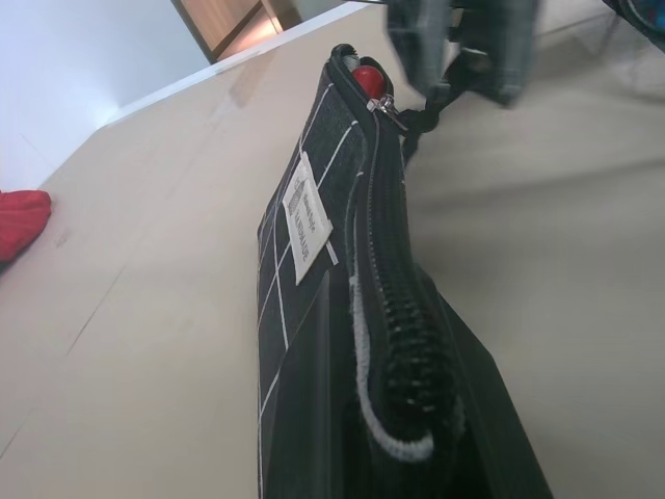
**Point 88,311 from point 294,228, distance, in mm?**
230

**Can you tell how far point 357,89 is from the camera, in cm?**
13.1

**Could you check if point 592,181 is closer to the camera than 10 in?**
yes

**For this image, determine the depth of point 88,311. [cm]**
29.6

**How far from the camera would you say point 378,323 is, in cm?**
6.2

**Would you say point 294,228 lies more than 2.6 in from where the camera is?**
yes

